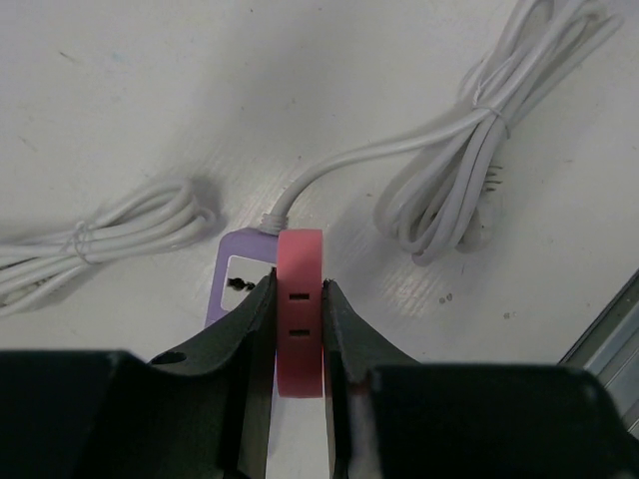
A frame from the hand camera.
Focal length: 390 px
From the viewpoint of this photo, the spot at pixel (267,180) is 10.1 inches away.
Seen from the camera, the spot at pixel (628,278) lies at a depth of 9.6 inches.
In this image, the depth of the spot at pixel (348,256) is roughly 10.1 inches.
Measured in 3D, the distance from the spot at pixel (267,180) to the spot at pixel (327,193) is 1.6 inches.
